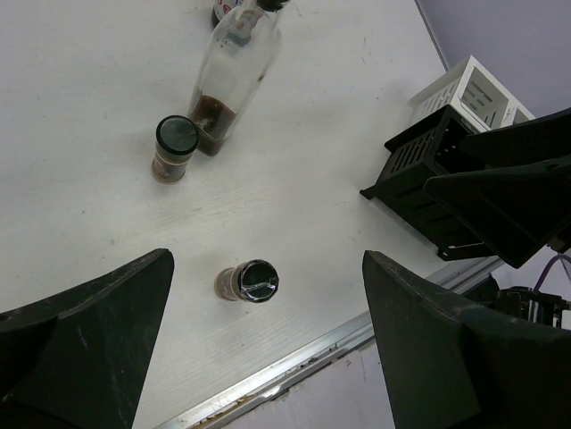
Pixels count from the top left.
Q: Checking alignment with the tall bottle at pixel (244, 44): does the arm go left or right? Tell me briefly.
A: The tall bottle at pixel (244, 44) lies to the gripper's left.
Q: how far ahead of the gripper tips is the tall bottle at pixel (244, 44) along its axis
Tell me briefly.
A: The axial distance from the jaws to the tall bottle at pixel (244, 44) is 19.4 centimeters.
